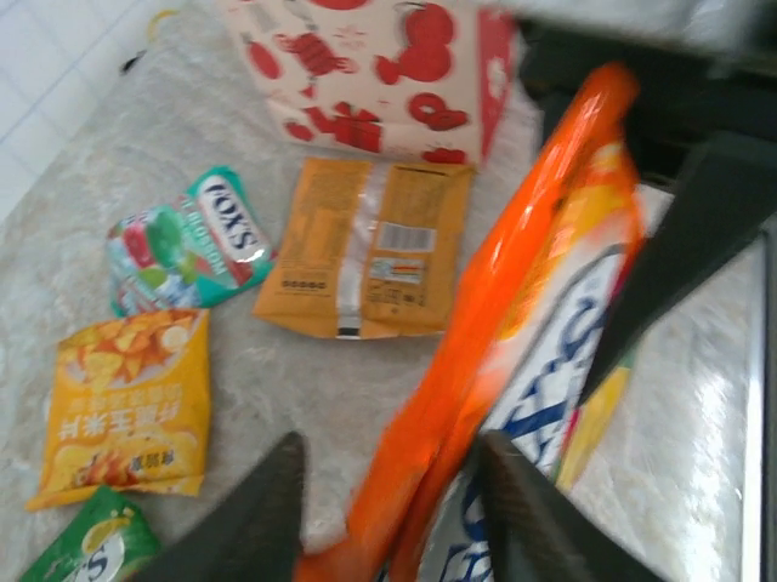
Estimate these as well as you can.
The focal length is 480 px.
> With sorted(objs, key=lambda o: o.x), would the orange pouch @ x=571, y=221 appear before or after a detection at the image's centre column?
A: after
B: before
A: after
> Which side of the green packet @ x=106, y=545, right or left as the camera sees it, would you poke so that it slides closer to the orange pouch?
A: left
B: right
A: left
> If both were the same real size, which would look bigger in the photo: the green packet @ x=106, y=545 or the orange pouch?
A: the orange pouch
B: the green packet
A: the orange pouch
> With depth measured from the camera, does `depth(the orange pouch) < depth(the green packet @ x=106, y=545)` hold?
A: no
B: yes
B: yes
